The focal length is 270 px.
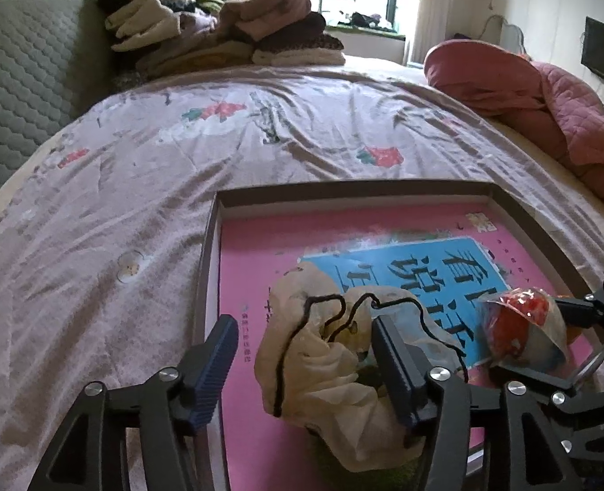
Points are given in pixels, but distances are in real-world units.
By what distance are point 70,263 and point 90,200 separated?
101 mm

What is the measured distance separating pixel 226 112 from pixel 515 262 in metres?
0.460

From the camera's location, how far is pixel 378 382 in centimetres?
9.0

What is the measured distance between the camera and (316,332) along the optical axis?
0.329 feet

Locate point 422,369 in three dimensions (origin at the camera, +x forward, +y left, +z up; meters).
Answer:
(0.075, -0.038, -0.039)

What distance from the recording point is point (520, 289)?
127mm

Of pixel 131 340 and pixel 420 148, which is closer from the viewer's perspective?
pixel 131 340

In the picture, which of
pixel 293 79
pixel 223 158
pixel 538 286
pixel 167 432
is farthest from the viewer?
pixel 293 79

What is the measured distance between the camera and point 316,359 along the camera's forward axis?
0.092 m

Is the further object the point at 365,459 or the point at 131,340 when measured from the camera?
the point at 131,340

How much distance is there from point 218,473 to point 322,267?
0.487 feet

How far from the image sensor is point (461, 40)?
0.546m

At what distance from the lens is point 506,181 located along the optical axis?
308 mm

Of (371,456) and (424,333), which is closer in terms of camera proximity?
(371,456)

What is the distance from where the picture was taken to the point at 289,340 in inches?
3.77

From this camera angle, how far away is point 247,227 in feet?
0.733

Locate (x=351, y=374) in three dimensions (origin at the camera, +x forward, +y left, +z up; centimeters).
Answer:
(9.0, -1.8, -4.6)

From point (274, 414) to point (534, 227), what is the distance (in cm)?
28.6

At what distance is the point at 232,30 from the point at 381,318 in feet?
3.933

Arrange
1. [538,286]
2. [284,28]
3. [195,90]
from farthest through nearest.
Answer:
[284,28] > [195,90] > [538,286]

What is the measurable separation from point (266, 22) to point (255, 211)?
3.212 feet

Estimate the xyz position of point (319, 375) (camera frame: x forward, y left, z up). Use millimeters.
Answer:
(89, -6, -45)

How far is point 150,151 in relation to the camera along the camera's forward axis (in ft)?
1.044
